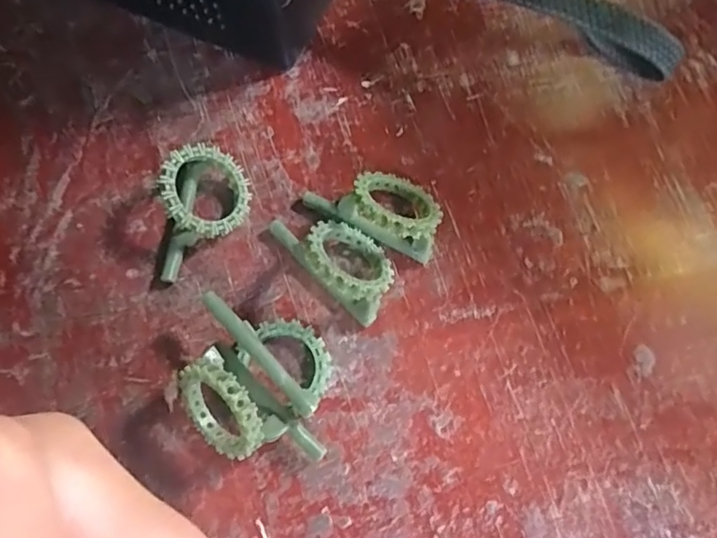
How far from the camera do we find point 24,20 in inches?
7.85

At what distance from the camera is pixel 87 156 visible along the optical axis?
17.3cm

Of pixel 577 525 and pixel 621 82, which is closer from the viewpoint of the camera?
pixel 577 525

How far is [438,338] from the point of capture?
6.14 inches

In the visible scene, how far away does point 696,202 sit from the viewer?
0.550ft

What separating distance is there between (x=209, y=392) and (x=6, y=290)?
0.221 feet

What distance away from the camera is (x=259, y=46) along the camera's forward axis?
0.579ft

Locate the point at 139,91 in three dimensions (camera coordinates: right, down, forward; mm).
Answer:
(-71, -58, 181)

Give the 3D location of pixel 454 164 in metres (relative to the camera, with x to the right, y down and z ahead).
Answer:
(0.029, -0.032, 0.170)

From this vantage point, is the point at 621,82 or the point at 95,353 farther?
the point at 621,82

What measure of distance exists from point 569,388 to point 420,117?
92 millimetres

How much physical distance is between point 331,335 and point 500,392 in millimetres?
49

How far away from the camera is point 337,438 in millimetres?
148

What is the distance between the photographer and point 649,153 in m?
0.171

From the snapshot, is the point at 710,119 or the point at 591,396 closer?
the point at 591,396

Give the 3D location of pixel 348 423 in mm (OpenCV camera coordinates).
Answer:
(-3, 41, 149)

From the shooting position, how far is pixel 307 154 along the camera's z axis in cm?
17.3

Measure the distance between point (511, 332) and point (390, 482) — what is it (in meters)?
0.053

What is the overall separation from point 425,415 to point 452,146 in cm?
8.1

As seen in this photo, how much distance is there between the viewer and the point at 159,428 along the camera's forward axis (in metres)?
0.149

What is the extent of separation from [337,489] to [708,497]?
9.6 cm
